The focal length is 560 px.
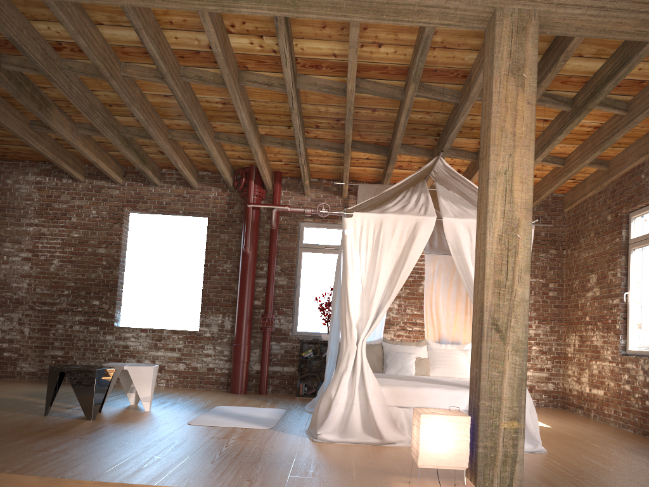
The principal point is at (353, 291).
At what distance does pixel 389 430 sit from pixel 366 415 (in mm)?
250

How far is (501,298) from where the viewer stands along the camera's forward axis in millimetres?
3477

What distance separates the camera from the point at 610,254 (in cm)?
737

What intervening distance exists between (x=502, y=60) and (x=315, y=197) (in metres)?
5.41

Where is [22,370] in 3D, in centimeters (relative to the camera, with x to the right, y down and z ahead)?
(-499, 118, 846)

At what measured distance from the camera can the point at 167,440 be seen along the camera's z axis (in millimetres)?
4625

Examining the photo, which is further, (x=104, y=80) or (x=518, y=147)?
(x=104, y=80)

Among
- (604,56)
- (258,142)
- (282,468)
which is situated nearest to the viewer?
(282,468)

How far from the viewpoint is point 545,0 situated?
3.63 m

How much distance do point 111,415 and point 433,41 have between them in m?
4.77

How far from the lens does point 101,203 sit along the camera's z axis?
8.68 m

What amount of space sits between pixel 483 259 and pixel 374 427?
6.87ft

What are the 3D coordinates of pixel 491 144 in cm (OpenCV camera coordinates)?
(88, -94, 355)

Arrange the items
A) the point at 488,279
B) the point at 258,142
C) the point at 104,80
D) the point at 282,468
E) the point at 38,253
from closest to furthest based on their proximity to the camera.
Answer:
the point at 488,279 < the point at 282,468 < the point at 104,80 < the point at 258,142 < the point at 38,253

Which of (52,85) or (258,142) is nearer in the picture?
(52,85)

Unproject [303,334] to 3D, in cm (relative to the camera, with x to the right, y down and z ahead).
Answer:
(-76, 66, 868)

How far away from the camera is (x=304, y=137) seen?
7.03 meters

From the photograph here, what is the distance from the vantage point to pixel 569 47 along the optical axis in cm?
447

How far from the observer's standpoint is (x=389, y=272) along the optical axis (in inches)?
205

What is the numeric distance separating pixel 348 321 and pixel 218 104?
3113mm

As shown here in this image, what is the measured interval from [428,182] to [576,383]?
143 inches

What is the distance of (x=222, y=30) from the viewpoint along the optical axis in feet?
15.7
